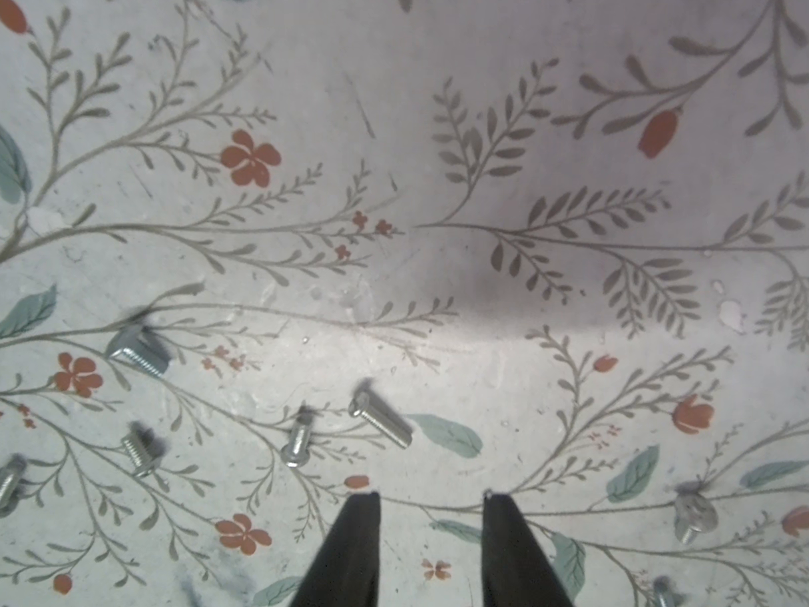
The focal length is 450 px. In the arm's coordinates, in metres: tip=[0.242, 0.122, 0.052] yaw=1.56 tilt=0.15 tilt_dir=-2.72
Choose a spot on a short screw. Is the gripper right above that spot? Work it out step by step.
Short screw: pixel (134, 348)
Going straight down, the gripper lands at: (439, 396)
Error right in the image: about -0.086 m
Error up in the image: about 0.016 m
Image right, in the arm's axes = (cos(yaw), sin(yaw)) = (cos(1.56), sin(1.56)) = (0.011, 1.000)
Image up, in the arm's axes = (-sin(yaw), cos(yaw)) = (-1.000, 0.011)
Move = error right * image right + error up * image up = -0.086 * (0.011, 1.000) + 0.016 * (-1.000, 0.011) = (-0.017, -0.086) m
Goal = tip + move = (0.242, 0.122) + (-0.017, -0.086) = (0.225, 0.036) m
Distance to move = sqrt((-0.017)^2 + (-0.086)^2) = 0.088 m
Lined up (within 0.02 m)? 0.088 >= 0.02, so no
